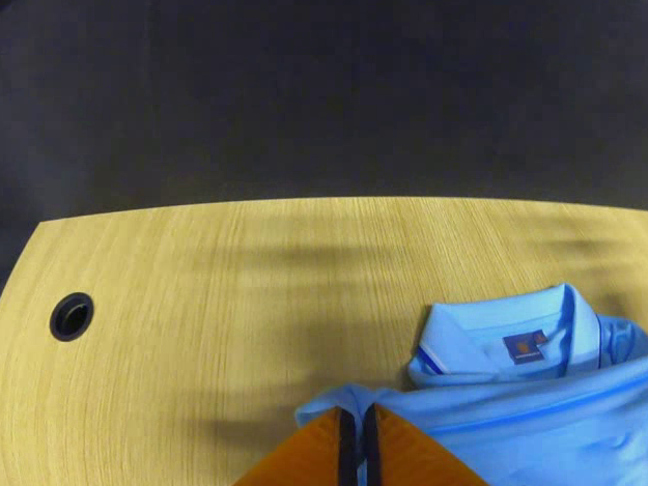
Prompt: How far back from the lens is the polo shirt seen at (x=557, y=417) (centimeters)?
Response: Approx. 15.0 cm.

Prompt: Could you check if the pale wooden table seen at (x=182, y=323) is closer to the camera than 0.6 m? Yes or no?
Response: Yes.

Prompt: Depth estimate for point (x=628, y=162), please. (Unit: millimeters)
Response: Approx. 266 mm.

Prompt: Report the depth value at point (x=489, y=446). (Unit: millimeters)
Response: Approx. 147 mm.

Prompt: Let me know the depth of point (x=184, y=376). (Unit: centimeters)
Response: Approx. 21.4 cm.

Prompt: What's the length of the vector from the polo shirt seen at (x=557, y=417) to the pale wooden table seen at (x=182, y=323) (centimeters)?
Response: Approx. 29.3 cm.

